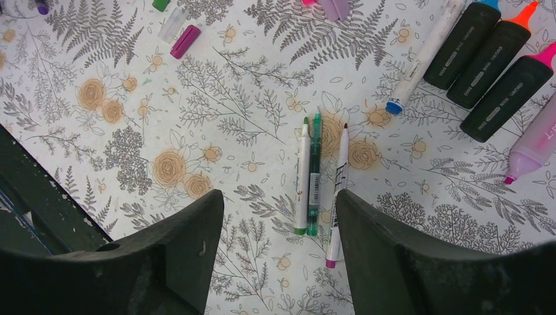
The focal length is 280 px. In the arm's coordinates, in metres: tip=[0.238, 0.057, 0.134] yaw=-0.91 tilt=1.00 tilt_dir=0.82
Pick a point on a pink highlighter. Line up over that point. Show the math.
Pink highlighter: at (534, 147)
Where the gripper would land: (311, 193)
Gap right in the image ~ 0.179 m
Gap up in the image ~ 0.035 m
Image right, in the arm's axes = (cos(yaw), sin(yaw)) = (cos(-0.91), sin(-0.91)) = (0.614, -0.790)
Image up, in the arm's axes = (-sin(yaw), cos(yaw)) = (0.790, 0.614)
Move = gap right * image right + gap up * image up = 0.179 * (0.614, -0.790) + 0.035 * (0.790, 0.614) = (0.138, -0.120) m
Goal = tip + move = (0.238, 0.057) + (0.138, -0.120) = (0.376, -0.063) m
Length of the move = sqrt(0.138**2 + (-0.120)**2) = 0.183 m
Lined up to begin with (within 0.02 m)? 0.183 >= 0.02, so no
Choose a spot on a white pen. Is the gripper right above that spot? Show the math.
White pen: at (330, 249)
Where the gripper would land: (311, 193)
Gap right in the image ~ 0.017 m
Gap up in the image ~ -0.051 m
Image right, in the arm's axes = (cos(yaw), sin(yaw)) = (cos(-0.91), sin(-0.91)) = (0.614, -0.790)
Image up, in the arm's axes = (-sin(yaw), cos(yaw)) = (0.790, 0.614)
Move = gap right * image right + gap up * image up = 0.017 * (0.614, -0.790) + (-0.051) * (0.790, 0.614) = (-0.030, -0.045) m
Goal = tip + move = (0.238, 0.057) + (-0.030, -0.045) = (0.208, 0.012) m
Length of the move = sqrt((-0.030)**2 + (-0.045)**2) = 0.054 m
Lined up (within 0.02 m)? 0.054 >= 0.02, so no
